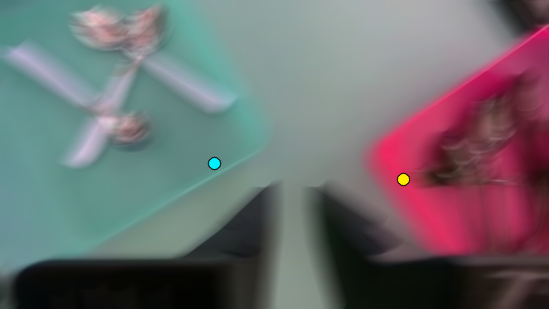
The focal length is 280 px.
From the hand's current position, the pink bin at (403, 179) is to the right.
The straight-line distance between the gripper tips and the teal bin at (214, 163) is 15.8cm.
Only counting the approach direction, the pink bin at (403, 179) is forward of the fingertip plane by 10.1cm.
